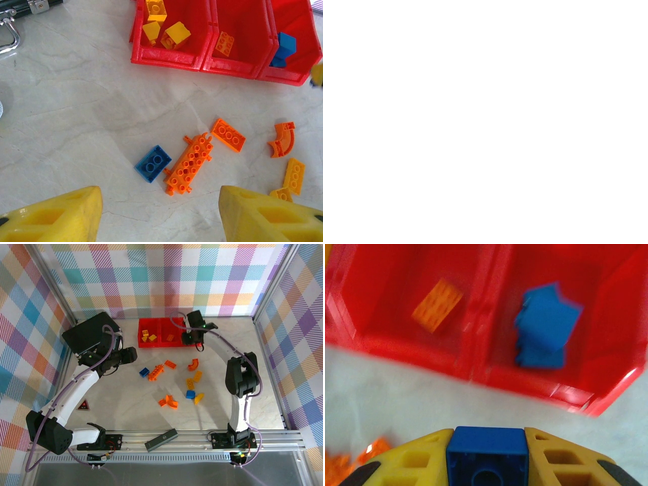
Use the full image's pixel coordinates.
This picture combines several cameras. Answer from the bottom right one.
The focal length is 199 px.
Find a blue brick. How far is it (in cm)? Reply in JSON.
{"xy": [487, 452], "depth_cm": 7.0}
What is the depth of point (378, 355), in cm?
19.3
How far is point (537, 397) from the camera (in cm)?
17.9
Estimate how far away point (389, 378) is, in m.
0.225
